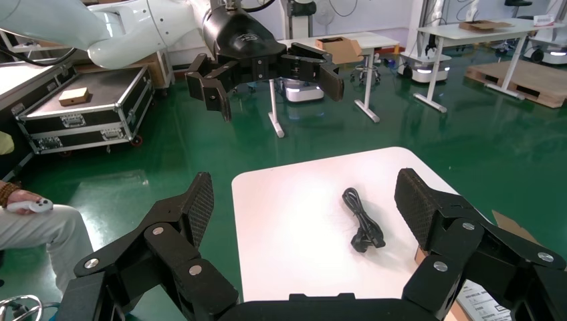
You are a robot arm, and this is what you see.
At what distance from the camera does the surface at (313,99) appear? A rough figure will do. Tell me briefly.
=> From where the picture was taken, the surface at (313,99) is about 3.32 m away.
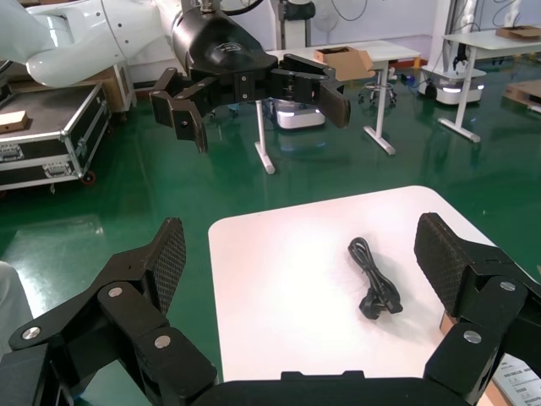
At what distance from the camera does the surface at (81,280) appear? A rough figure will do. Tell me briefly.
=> From where the picture was taken, the surface at (81,280) is about 1.82 m away.
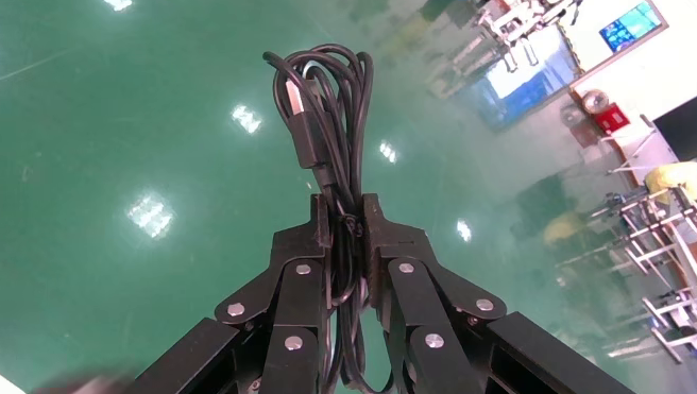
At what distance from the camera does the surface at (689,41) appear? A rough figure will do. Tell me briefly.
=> From where the picture was taken, the surface at (689,41) is about 4.03 m away.
